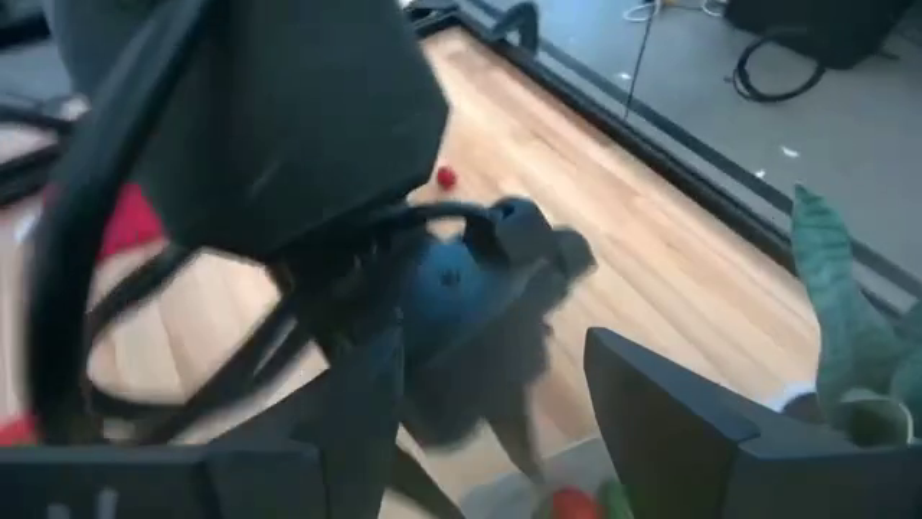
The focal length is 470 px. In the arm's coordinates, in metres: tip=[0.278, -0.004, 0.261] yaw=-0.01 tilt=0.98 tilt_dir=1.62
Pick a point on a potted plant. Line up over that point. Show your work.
Potted plant: pixel (869, 339)
Where the gripper would land: (503, 380)
Offset right in the image ≈ 0.180 m
Offset up in the image ≈ 0.052 m
Image right, in the arm's axes = (cos(yaw), sin(yaw)) = (cos(-0.01), sin(-0.01)) = (1.000, -0.010)
Image up, in the arm's axes = (-sin(yaw), cos(yaw)) = (0.010, 1.000)
Move = offset right × image right + offset up × image up = 0.180 × (1.000, -0.010) + 0.052 × (0.010, 1.000) = (0.181, 0.050) m
New position = tip + move = (0.278, -0.004) + (0.181, 0.050) = (0.459, 0.046) m
Distance to move = √(0.181² + 0.050²) = 0.188 m
Lined up before moving (within 0.02 m)? 0.188 ≥ 0.02, so no
